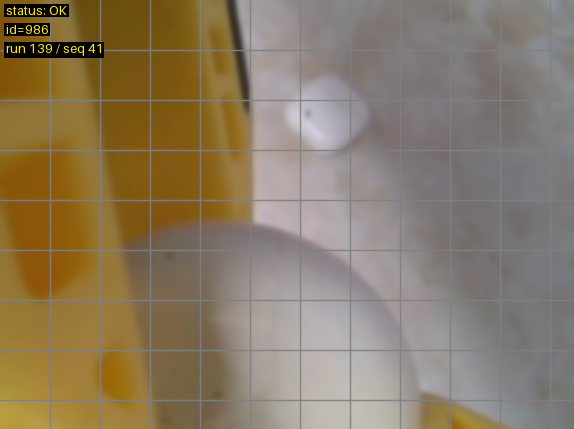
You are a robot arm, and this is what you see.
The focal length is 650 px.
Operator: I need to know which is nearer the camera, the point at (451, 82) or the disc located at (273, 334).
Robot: the disc located at (273, 334)
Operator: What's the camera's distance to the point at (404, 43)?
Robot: 0.447 meters
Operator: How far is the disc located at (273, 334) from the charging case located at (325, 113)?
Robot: 0.332 meters
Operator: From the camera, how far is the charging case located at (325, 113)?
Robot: 0.392 meters
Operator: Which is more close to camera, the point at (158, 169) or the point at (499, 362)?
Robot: the point at (158, 169)
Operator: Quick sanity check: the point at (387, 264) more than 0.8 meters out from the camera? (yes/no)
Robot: no
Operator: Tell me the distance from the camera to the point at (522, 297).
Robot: 0.391 meters
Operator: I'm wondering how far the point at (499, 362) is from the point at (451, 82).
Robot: 0.183 meters
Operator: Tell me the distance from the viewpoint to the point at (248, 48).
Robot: 0.426 meters
